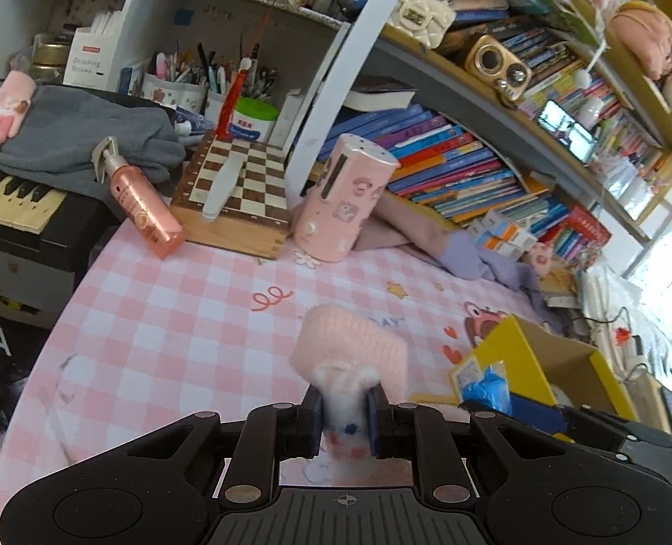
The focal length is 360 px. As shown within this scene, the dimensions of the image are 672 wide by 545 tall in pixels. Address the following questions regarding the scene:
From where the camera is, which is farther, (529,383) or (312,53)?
(312,53)

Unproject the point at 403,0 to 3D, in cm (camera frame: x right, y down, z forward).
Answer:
(9.5, -41.1, 41.1)

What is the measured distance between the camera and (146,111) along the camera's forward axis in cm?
42.5

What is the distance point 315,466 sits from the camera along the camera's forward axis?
0.249 metres

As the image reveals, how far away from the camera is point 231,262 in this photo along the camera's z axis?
39.3 cm

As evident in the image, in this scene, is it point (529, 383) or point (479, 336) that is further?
point (479, 336)

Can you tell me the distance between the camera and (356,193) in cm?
41.3

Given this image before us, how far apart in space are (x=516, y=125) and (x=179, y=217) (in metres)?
0.636

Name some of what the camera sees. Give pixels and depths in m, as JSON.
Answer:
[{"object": "pink knit glove", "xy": [352, 352], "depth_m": 0.145}, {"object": "pink checked tablecloth", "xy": [180, 319], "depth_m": 0.302}]

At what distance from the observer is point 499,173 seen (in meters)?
0.666

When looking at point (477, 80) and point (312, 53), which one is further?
point (312, 53)

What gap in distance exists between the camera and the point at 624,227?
0.767 metres

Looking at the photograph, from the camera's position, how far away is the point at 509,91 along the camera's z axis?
507mm

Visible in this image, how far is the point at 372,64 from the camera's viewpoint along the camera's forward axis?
67.2cm

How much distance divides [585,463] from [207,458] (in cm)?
8.9

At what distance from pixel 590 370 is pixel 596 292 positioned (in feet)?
0.971

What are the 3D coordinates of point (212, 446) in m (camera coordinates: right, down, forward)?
(-0.032, 0.044, 0.080)

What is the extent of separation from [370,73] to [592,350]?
26.60 inches
